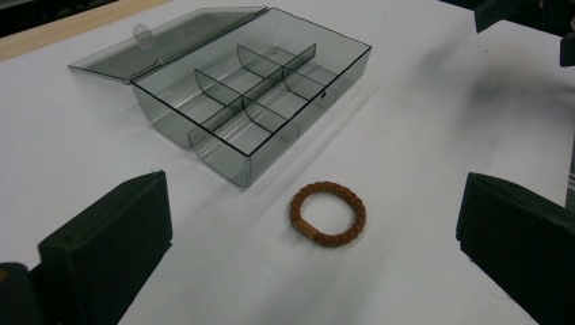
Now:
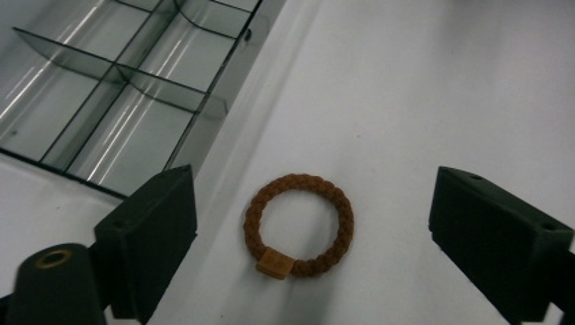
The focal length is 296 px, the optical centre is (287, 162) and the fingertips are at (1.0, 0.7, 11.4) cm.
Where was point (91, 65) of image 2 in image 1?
[226, 95]
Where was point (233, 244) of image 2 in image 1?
[281, 214]
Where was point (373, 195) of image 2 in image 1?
[383, 210]
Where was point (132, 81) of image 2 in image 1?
[246, 109]
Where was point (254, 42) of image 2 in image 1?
[323, 105]
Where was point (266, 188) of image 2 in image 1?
[311, 184]
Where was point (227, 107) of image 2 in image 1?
[299, 133]
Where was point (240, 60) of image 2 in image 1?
[313, 109]
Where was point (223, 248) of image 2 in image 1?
[273, 214]
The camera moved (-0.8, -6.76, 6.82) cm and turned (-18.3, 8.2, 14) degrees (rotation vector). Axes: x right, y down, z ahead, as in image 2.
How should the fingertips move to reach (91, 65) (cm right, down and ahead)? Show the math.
Same point in image 1: (226, 95)
Lens distortion: small
Corrected for the turn = (226, 95) rotated by (18.3, -8.2, -14) degrees = (139, 5)
Shift in y = 5 - 65 = -60 px
Pixels from centre = 5 - 162 = -157 px
Depth = (focal length * move down - pixels from centre * move ahead) / shift = (296 * (-6.76) - (-157) * 6.82) / (-60) = (-2000.96 - (-1070.74)) / (-60) = -930.22 / (-60) = 15.5 cm
Right of the camera: about -10.4 cm
Down from the camera: about -5.2 cm
Offset = (right, down, depth) - fingertips = (-10.4, -5.2, 15.5) - (1.0, 0.7, 11.4) = (-11.4, -5.9, 4.1) cm
Is that point where the fingertips would close? no
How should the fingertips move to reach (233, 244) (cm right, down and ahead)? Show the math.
Same point in image 1: (281, 214)
Lens distortion: small
Corrected for the turn = (281, 214) rotated by (18.3, -8.2, -14) degrees = (240, 125)
Shift in y = 125 - 244 = -119 px
Pixels from centre = 125 - 162 = -37 px
Depth = (focal length * move down - pixels from centre * move ahead) / shift = (296 * (-6.76) - (-37) * 6.82) / (-119) = (-2000.96 - (-252.34)) / (-119) = -1748.62 / (-119) = 14.7 cm
Right of the camera = (x - centre x) * depth / focal length = (233 - 287) * 14.7 / 296 = -2.7 cm
Down from the camera = (y - centre y) * depth / focal length = (244 - 162) * 14.7 / 296 = 4.1 cm
Offset = (right, down, depth) - fingertips = (-2.7, 4.1, 14.7) - (1.0, 0.7, 11.4) = (-3.7, 3.4, 3.3) cm
Is that point where the fingertips would close? no
